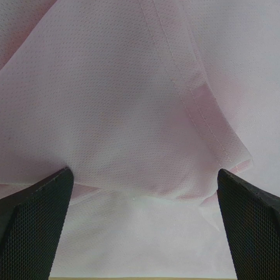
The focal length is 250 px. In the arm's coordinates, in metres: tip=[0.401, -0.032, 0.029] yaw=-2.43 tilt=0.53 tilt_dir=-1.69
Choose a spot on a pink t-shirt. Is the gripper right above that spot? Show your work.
Pink t-shirt: pixel (126, 105)
Going straight down, the gripper lands at: (138, 166)
Offset right in the image: about -0.004 m
Offset up in the image: about 0.039 m
Image right, in the arm's axes = (cos(yaw), sin(yaw)) = (cos(-2.43), sin(-2.43)) = (-0.757, -0.653)
Image up, in the arm's axes = (-sin(yaw), cos(yaw)) = (0.653, -0.757)
Move = offset right * image right + offset up * image up = -0.004 * (-0.757, -0.653) + 0.039 * (0.653, -0.757) = (0.028, -0.027) m
New position = tip + move = (0.401, -0.032) + (0.028, -0.027) = (0.429, -0.059) m
Length of the move = sqrt(0.028^2 + (-0.027)^2) = 0.039 m
Lined up (within 0.02 m)? 0.039 >= 0.02, so no
